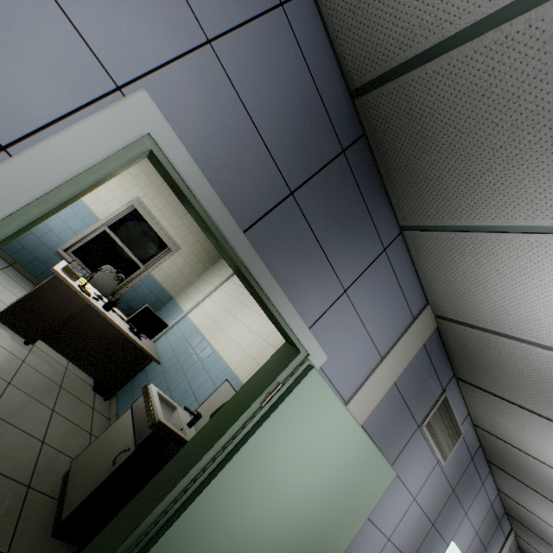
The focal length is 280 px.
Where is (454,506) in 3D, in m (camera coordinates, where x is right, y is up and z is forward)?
(2.39, -3.08, 3.70)

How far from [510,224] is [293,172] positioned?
4.12ft

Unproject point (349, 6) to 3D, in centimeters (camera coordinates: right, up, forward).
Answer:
(37, 138, 141)

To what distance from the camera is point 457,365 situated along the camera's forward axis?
9.40ft

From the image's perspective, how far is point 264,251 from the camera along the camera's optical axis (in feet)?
5.36

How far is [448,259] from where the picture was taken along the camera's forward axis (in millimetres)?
2037

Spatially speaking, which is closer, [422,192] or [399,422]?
[422,192]

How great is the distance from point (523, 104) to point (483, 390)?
9.01 ft

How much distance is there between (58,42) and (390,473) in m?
3.34

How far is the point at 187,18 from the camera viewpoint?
124 centimetres

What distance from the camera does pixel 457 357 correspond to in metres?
2.77

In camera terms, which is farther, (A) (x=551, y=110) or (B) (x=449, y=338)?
(B) (x=449, y=338)

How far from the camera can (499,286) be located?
187cm

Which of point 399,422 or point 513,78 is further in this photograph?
point 399,422

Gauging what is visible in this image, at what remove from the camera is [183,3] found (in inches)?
48.3

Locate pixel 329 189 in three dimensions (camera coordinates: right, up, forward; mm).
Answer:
(346, 565, 1798)

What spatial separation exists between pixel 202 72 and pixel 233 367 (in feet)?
9.16

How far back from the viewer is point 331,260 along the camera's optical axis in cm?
190

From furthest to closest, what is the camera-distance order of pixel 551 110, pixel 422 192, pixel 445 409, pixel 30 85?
1. pixel 445 409
2. pixel 422 192
3. pixel 551 110
4. pixel 30 85

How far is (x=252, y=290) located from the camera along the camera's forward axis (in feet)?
5.61

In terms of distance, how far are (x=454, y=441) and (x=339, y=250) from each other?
3113 mm

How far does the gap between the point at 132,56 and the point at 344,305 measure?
1812mm

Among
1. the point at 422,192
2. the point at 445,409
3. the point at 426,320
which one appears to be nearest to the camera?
the point at 422,192
